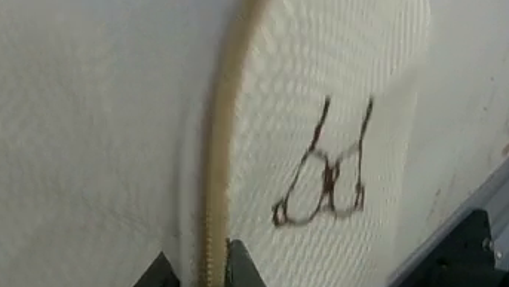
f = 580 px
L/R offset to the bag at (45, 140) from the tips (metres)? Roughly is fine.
Looks like 0.06 m to the left.

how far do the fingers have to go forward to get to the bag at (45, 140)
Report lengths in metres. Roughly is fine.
Around 0.05 m forward.

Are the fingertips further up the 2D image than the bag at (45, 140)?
No.

